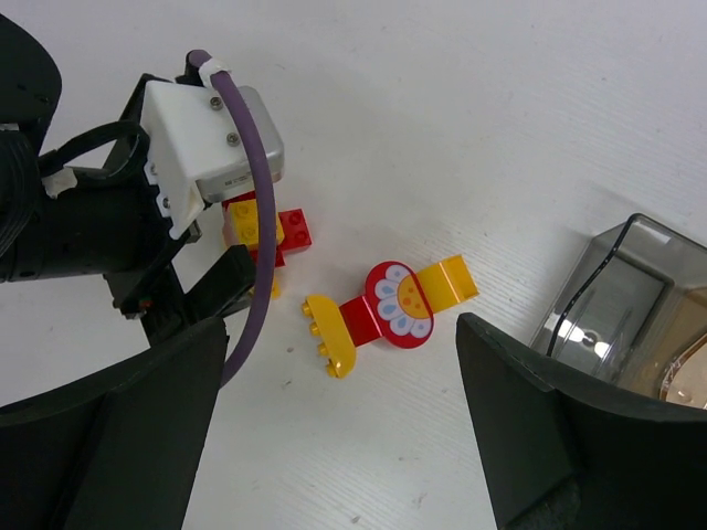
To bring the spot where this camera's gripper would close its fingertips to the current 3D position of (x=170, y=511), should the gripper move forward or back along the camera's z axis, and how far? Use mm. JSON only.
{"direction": "back", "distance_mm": 44}

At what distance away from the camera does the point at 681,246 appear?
0.291 meters

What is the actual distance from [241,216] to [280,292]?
92 millimetres

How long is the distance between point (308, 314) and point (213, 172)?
15.4cm

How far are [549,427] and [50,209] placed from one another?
21.3 centimetres

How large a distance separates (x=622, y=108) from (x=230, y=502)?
18.14 inches

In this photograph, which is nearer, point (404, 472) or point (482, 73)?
point (404, 472)

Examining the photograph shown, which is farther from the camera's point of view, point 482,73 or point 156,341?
point 482,73

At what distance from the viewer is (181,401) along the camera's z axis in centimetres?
11.2

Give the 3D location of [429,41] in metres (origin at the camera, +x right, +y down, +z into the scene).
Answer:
(0.065, -0.201, 0.383)

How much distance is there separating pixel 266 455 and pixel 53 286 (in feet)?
0.800

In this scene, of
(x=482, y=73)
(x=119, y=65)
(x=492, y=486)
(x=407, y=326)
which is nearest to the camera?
(x=492, y=486)

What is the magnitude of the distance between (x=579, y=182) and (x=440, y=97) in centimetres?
13.7

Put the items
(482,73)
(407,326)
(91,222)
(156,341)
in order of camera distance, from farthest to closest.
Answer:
(482,73), (407,326), (156,341), (91,222)

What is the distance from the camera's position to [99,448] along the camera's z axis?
3.04 inches

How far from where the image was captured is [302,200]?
0.377 m

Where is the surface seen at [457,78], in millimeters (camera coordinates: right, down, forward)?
(89, -164, 377)

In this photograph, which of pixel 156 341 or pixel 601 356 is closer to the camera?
pixel 156 341

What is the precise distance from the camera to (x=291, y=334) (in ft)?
1.197

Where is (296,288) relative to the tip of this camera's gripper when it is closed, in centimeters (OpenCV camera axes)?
(-4.4, -0.2, 22.0)

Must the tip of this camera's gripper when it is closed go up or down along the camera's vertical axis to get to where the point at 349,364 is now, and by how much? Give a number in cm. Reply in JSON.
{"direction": "down", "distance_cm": 4.9}

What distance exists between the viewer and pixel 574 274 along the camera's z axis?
0.350 metres

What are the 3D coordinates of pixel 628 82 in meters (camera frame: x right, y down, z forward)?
(0.230, -0.157, 0.363)

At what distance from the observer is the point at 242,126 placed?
0.577 ft

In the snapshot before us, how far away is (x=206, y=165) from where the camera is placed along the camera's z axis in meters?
0.183

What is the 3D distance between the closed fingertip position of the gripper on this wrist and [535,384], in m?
0.076

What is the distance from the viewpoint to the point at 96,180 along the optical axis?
0.697 feet
